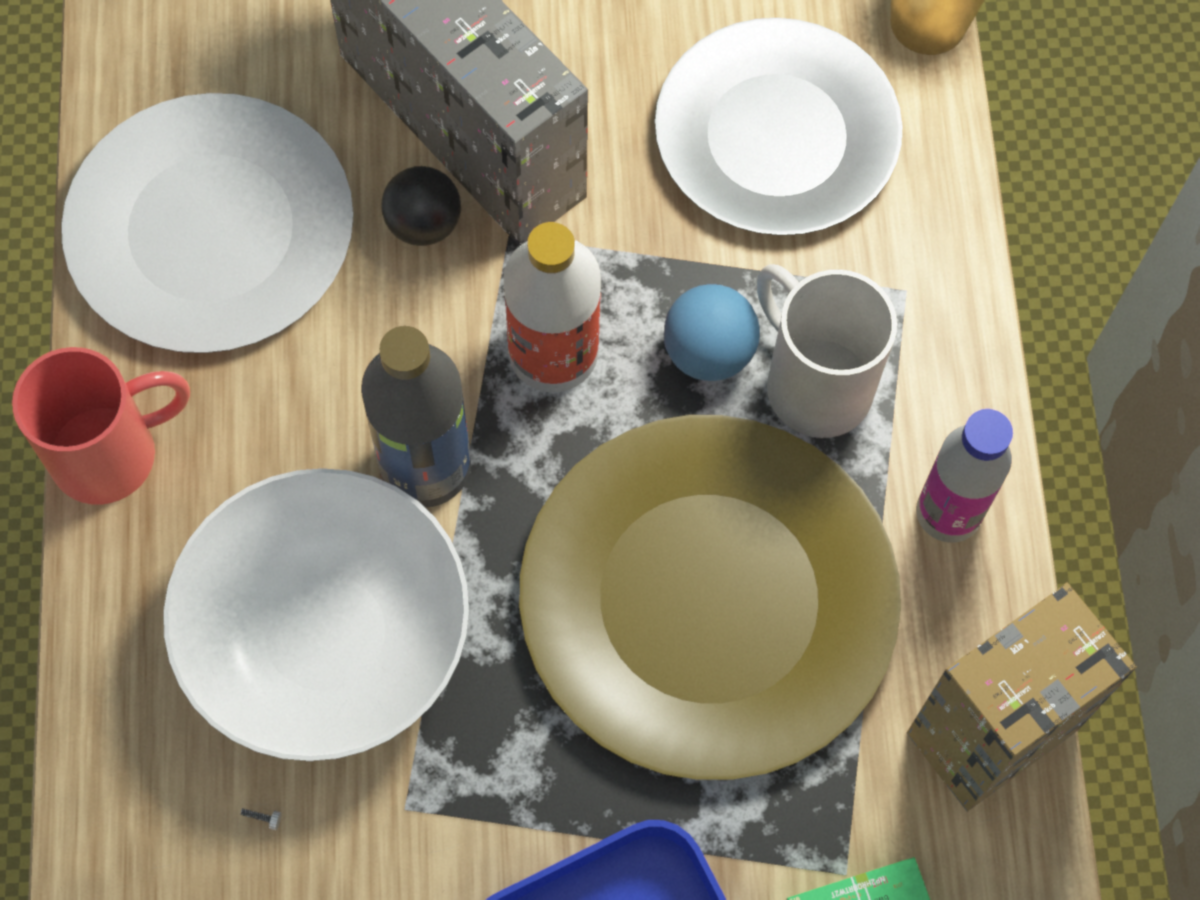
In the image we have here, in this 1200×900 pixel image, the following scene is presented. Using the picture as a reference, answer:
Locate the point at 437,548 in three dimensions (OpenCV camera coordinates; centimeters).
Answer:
(-10.7, 6.5, 140.1)

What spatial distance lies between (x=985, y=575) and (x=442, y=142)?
487mm

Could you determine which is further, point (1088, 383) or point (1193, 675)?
point (1088, 383)

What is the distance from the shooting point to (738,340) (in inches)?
56.56

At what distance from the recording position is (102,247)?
1509 mm

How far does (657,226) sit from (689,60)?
13.1cm

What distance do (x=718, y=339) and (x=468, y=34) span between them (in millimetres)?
263

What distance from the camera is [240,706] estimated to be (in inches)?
54.33

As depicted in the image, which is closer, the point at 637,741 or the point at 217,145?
the point at 637,741

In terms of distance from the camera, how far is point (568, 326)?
138.5 centimetres

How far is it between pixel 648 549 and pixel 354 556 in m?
0.20

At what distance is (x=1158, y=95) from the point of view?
2.52m

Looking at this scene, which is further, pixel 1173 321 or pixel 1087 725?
pixel 1087 725

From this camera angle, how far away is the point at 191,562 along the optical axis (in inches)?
54.75

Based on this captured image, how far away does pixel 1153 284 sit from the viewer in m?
2.13

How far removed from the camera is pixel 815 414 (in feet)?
4.71

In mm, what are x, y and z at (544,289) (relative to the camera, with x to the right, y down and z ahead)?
(-36, -103, 1359)
